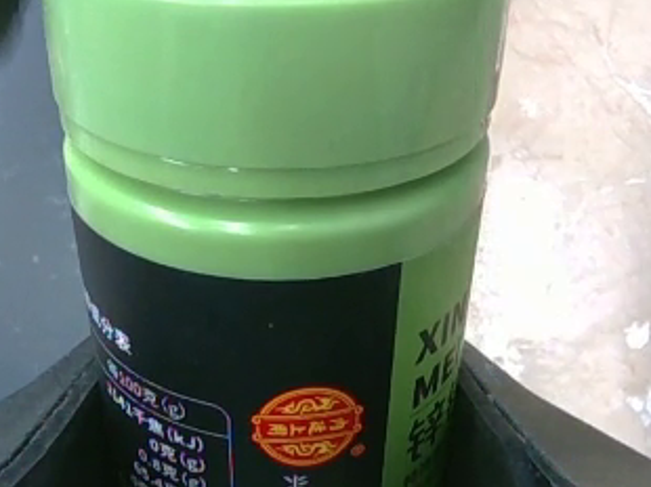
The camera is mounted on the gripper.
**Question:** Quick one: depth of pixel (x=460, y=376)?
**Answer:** I'd estimate 12 cm.

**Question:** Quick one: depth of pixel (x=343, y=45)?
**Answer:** I'd estimate 7 cm.

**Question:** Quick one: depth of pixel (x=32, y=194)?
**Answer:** I'd estimate 50 cm.

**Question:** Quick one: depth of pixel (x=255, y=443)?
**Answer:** I'd estimate 9 cm.

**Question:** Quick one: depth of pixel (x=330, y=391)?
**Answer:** I'd estimate 9 cm.

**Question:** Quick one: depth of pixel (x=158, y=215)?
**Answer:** I'd estimate 8 cm.

